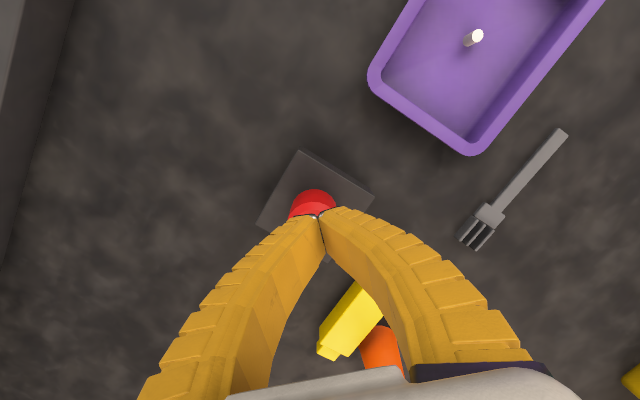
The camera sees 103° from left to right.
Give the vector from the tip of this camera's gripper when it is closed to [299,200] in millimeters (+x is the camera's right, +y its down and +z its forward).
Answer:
(-20, -20, 59)

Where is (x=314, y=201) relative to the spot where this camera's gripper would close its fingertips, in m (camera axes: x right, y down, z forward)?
(-0.006, -0.019, 0.044)

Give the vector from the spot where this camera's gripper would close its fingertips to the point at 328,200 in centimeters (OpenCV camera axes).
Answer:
(0.6, -2.0, 6.1)

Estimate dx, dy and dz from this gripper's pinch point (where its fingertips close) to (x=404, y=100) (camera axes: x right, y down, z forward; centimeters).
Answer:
(7.5, -11.0, 6.2)

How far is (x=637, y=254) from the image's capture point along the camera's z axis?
313mm

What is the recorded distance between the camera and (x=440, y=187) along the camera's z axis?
285mm

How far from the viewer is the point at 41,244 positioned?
11.89 inches

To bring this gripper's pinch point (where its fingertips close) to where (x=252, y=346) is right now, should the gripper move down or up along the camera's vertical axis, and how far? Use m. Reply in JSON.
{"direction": "down", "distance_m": 0.027}

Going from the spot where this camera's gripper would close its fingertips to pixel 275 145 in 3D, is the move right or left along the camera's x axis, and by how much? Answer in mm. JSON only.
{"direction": "left", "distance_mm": 48}

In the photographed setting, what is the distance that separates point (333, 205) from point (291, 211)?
38 millimetres

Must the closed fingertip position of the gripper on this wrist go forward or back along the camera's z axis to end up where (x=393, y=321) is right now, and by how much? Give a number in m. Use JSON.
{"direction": "back", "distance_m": 0.077}

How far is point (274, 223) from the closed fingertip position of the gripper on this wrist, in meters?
0.10

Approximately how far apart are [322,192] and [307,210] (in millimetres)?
41

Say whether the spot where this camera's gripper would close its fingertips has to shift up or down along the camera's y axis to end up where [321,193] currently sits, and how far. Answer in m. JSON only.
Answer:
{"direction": "up", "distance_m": 0.027}

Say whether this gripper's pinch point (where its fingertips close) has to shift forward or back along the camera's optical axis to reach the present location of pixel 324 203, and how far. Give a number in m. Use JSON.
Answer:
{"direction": "forward", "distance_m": 0.046}

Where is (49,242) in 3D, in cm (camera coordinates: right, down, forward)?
(-32.0, 5.0, 30.1)

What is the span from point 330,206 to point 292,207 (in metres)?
0.04

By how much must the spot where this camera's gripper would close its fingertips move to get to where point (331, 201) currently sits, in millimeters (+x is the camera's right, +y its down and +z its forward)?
(9, -19, 66)

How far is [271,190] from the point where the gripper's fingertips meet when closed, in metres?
0.13

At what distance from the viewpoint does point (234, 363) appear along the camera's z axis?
7.0cm
